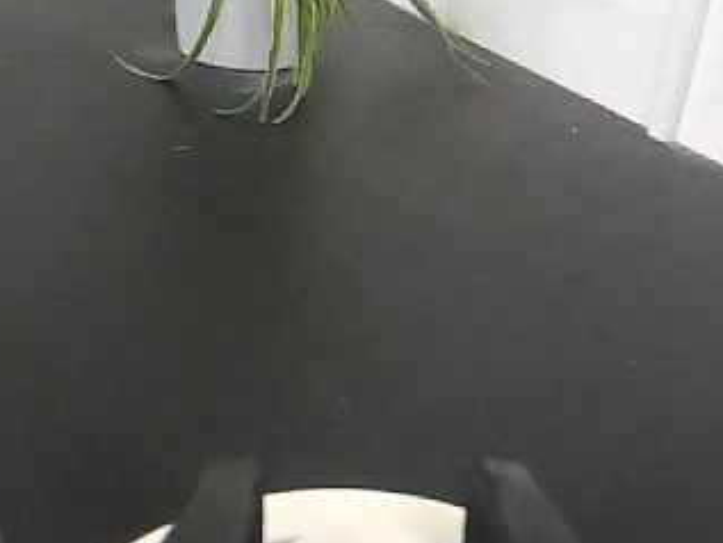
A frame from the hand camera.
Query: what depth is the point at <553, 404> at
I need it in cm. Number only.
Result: 66.2
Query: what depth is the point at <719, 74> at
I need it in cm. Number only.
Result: 106.4
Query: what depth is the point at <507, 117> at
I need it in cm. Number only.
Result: 113.7
